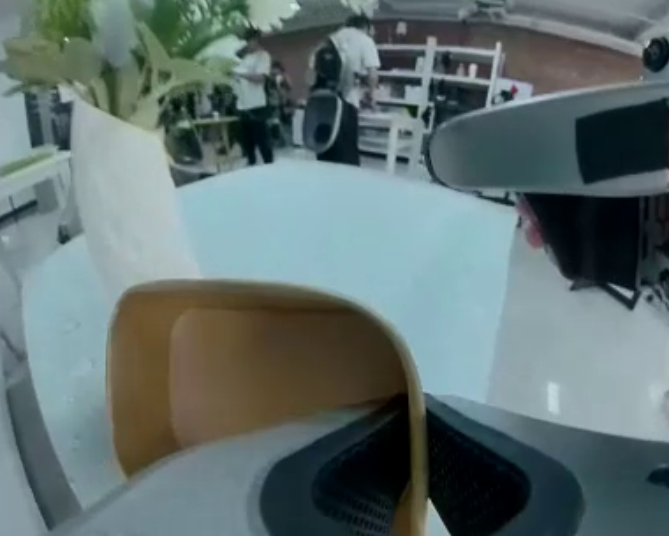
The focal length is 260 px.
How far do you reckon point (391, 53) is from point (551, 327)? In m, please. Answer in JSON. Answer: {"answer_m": 4.258}
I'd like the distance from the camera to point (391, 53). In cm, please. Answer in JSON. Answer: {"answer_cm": 332.7}
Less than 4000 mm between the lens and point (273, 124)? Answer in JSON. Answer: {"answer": true}
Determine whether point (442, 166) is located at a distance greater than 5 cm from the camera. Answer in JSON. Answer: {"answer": true}
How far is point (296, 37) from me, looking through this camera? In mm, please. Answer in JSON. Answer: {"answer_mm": 3839}
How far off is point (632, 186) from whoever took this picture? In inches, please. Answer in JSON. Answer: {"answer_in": 1.8}
